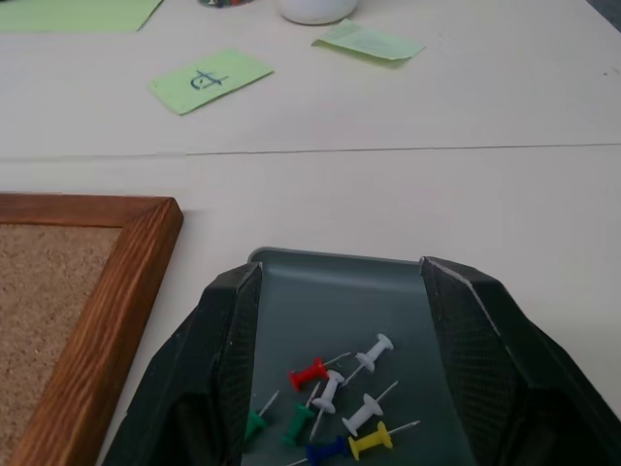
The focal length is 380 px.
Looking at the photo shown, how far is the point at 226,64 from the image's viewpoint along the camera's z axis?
0.294 meters

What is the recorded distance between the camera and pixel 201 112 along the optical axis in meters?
0.256

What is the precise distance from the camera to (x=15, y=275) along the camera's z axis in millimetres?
163

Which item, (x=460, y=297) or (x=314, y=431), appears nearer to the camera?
(x=460, y=297)

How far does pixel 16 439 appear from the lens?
0.122 meters

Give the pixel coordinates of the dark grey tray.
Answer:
[310,310]

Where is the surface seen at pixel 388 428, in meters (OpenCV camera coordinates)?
(0.028, 0.066, 0.129)

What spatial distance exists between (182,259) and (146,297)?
0.027 meters

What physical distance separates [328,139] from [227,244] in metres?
0.095

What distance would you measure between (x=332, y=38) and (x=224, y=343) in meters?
0.304

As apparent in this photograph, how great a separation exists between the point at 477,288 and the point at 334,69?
24.8 centimetres

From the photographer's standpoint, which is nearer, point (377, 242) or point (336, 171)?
point (377, 242)

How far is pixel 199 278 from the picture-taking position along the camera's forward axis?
17.2cm

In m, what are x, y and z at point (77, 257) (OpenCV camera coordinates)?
(-0.100, 0.010, 0.167)

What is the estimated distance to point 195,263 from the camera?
17.7cm

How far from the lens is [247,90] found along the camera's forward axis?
269 millimetres

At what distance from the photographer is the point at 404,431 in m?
0.128

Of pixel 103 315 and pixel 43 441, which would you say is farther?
pixel 103 315
